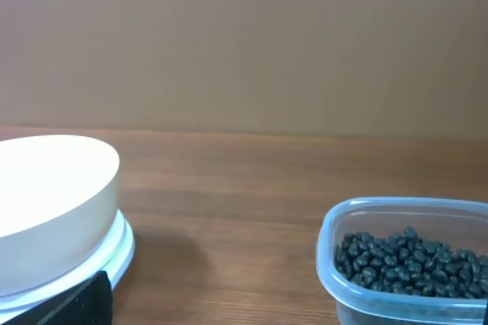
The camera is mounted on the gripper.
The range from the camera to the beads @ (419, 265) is 29 cm.
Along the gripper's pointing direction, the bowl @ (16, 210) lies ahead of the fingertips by 23 cm.
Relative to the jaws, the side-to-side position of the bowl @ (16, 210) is 26 cm left.
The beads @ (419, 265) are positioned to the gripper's right.
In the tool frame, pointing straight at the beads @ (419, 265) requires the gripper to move down.
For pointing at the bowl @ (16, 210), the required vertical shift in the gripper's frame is down.
